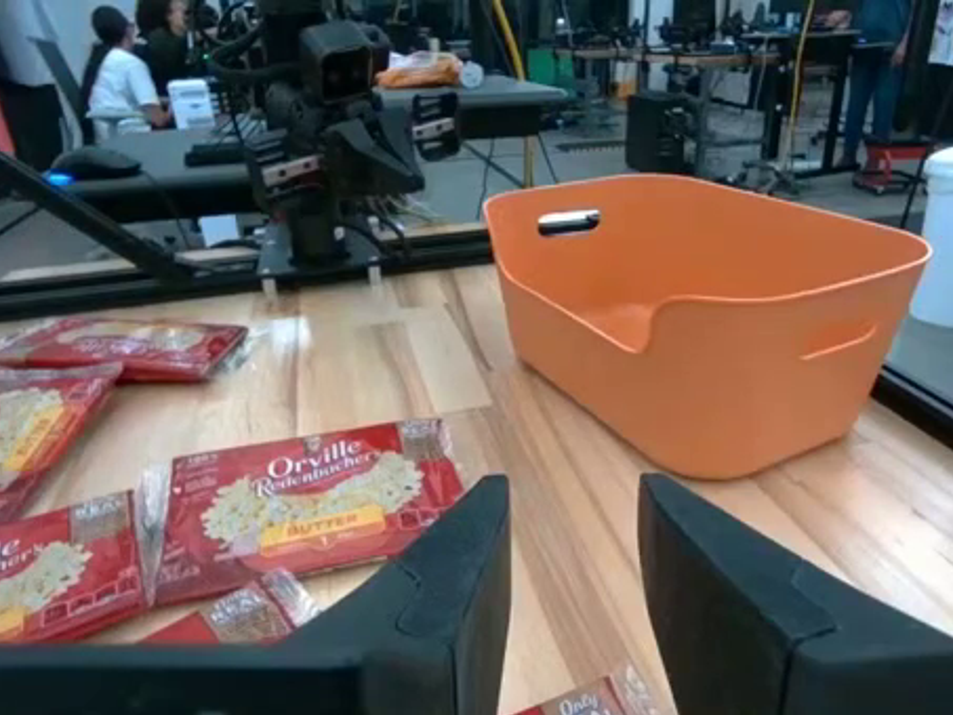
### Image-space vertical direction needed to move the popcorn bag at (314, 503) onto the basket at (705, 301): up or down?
up

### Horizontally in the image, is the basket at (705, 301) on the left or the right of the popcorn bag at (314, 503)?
right

